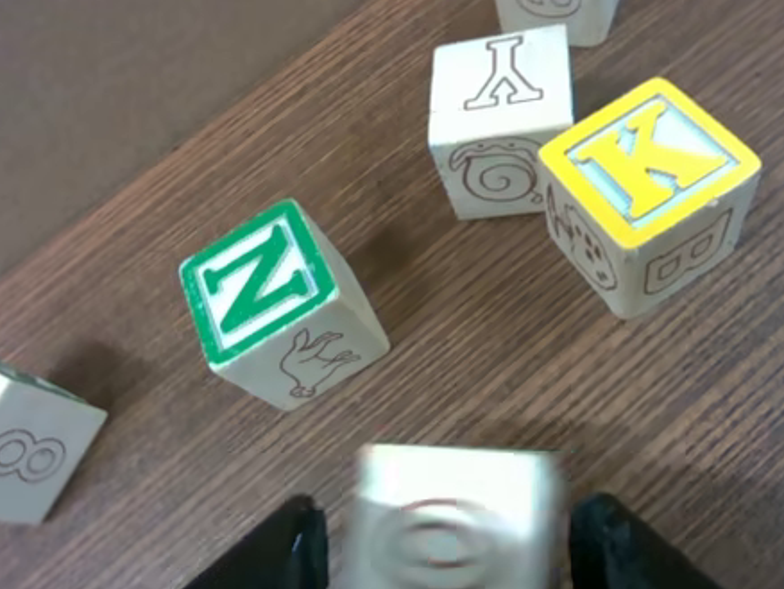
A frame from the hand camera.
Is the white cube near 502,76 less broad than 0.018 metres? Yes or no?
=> No.
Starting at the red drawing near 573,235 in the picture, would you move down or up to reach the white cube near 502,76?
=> up
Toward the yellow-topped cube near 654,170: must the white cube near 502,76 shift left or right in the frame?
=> right
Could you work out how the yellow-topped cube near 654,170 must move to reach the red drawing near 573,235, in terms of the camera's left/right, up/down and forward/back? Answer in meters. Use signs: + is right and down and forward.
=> (-0.012, +0.010, +0.016)
